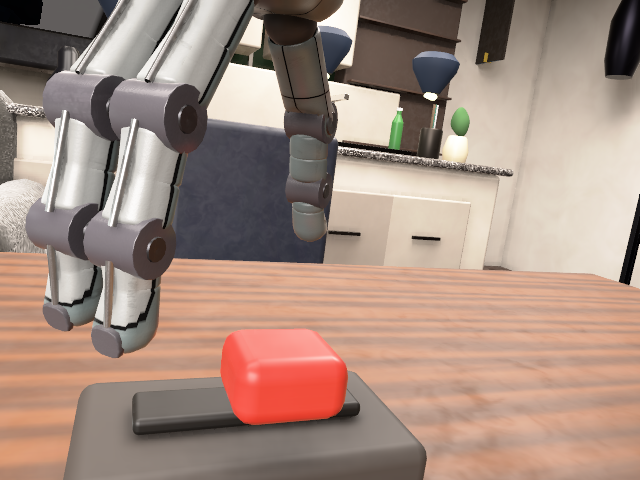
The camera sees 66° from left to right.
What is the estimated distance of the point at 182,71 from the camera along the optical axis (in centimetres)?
12.4

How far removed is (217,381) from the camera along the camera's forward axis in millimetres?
273

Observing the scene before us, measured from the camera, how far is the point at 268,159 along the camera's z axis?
1466 millimetres

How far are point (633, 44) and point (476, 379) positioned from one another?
405.5cm

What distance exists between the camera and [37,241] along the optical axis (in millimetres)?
134

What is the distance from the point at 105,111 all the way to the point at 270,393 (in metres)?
0.108

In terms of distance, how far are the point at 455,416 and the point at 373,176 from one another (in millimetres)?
2276

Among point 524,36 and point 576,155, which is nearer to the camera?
point 576,155

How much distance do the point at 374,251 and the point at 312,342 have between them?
8.134ft

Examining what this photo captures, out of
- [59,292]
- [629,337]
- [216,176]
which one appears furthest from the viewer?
[216,176]

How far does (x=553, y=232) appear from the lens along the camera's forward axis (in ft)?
15.302

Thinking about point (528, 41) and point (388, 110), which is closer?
point (388, 110)

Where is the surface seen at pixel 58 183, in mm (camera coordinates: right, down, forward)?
(-69, -15, 131)

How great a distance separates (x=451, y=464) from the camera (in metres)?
0.312

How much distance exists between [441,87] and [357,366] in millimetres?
2744

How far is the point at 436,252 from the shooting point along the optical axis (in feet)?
9.211

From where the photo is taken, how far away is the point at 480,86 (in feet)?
15.581

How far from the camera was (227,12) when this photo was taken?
13.5 cm

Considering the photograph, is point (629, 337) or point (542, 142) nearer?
point (629, 337)

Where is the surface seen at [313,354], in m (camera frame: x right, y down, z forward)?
(-0.003, 0.044, 0.191)

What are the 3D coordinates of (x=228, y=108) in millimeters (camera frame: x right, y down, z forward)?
(-636, -915, 3435)

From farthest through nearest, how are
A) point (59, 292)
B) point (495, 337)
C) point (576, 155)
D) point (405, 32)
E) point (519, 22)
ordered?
point (519, 22) → point (576, 155) → point (405, 32) → point (495, 337) → point (59, 292)

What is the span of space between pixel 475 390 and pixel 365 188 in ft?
7.247
